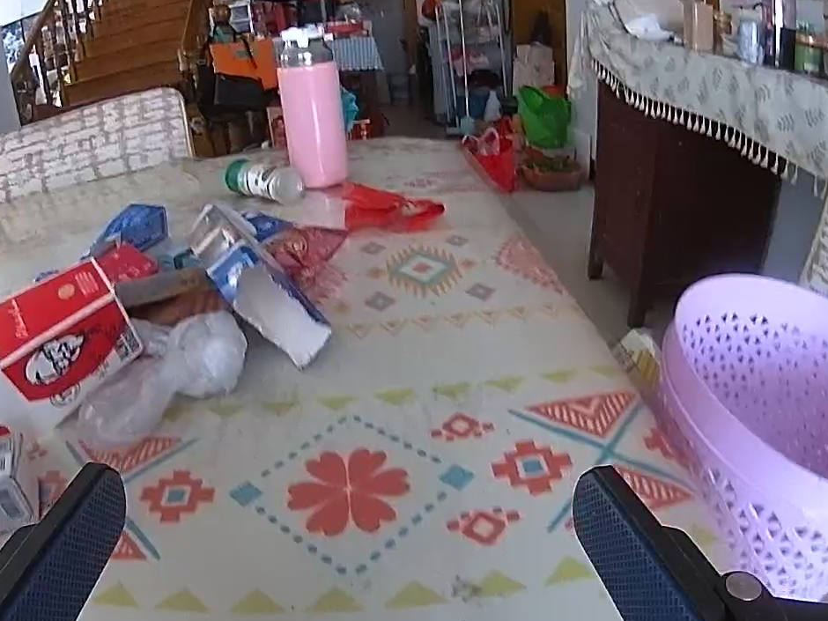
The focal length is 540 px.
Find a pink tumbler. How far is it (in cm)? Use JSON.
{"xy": [307, 75], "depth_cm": 54.5}
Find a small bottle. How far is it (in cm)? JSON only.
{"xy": [273, 181], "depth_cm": 55.9}
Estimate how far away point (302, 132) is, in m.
0.58
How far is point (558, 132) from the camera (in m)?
2.83
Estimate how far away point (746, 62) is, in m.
0.81
